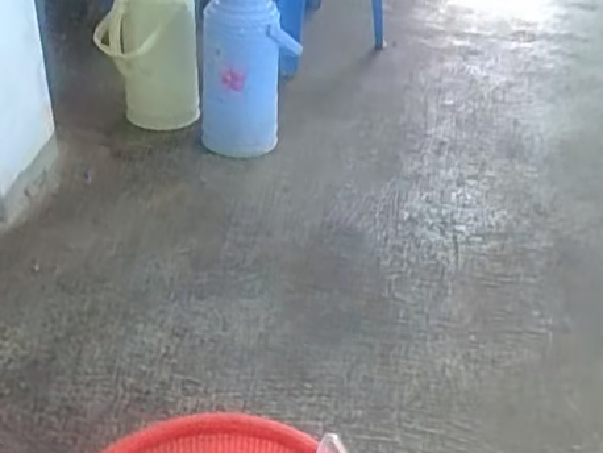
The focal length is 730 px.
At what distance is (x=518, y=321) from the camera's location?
3.859 feet

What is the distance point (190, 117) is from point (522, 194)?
73.5 centimetres

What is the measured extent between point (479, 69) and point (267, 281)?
1.141m

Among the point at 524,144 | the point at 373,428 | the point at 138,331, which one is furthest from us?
the point at 524,144

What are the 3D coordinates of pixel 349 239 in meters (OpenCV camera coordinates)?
(0.090, 0.023, 1.365)

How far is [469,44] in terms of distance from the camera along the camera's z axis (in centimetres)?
216.5

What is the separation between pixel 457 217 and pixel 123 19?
32.05 inches

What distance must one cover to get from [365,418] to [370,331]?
16.9 centimetres

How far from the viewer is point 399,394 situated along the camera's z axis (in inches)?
41.77

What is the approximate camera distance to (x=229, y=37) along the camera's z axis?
56.81 inches

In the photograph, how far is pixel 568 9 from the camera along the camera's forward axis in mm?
2447

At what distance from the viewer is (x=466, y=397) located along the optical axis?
1.057m

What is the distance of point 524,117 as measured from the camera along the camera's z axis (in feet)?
6.039

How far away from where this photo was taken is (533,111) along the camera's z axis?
1.846 metres

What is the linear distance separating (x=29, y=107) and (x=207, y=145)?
1.186ft

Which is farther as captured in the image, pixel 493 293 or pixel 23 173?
pixel 23 173

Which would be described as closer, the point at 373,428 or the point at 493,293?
the point at 373,428

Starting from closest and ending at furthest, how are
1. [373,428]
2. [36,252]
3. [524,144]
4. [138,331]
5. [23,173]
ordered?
[373,428] → [138,331] → [36,252] → [23,173] → [524,144]

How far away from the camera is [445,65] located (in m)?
2.126

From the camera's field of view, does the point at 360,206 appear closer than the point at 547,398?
No

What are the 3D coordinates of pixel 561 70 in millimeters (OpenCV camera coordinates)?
(727, -436, 2002)

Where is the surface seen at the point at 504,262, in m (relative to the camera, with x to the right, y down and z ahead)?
(0.365, 0.065, 1.302)

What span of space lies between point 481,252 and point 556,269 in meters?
0.135
